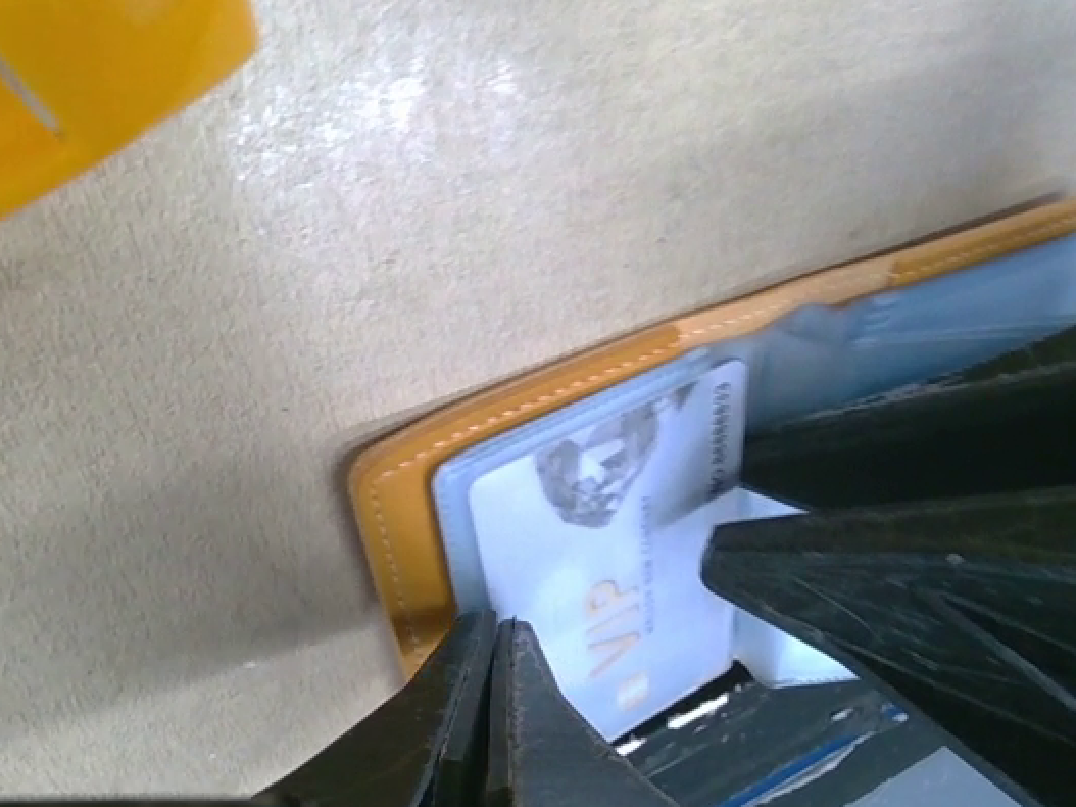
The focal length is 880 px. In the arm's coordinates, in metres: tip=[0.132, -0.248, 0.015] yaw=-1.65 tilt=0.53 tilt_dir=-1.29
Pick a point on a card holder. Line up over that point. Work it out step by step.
Card holder: pixel (909, 313)
Spot straight below the gripper: (465, 590)
Error right in the picture ≈ 0.088 m
Error up in the picture ≈ 0.037 m
Picture right, in the arm's axes = (cos(yaw), sin(yaw)) = (cos(-1.65), sin(-1.65)) = (-0.079, -0.997)
Picture up, in the arm's axes = (-sin(yaw), cos(yaw)) = (0.997, -0.079)
Move = error right × picture right + error up × picture up = 0.088 × (-0.079, -0.997) + 0.037 × (0.997, -0.079) = (0.030, -0.091) m
New position = tip + move = (0.132, -0.248) + (0.030, -0.091) = (0.162, -0.339) m
Distance to move = √(0.030² + (-0.091)²) = 0.096 m
Lined up before moving (within 0.02 m)? 0.096 ≥ 0.02, so no
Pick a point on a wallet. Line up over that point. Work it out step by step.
Wallet: pixel (556, 487)
Spot straight below the gripper: (465, 590)
Error right in the picture ≈ 0.014 m
Error up in the picture ≈ 0.022 m
Picture right, in the arm's axes = (cos(yaw), sin(yaw)) = (cos(-1.65), sin(-1.65)) = (-0.079, -0.997)
Picture up, in the arm's axes = (-sin(yaw), cos(yaw)) = (0.997, -0.079)
Move = error right × picture right + error up × picture up = 0.014 × (-0.079, -0.997) + 0.022 × (0.997, -0.079) = (0.021, -0.016) m
New position = tip + move = (0.132, -0.248) + (0.021, -0.016) = (0.153, -0.264) m
Distance to move = √(0.021² + (-0.016)²) = 0.026 m
Lined up before moving (within 0.02 m)? 0.026 ≥ 0.02, so no
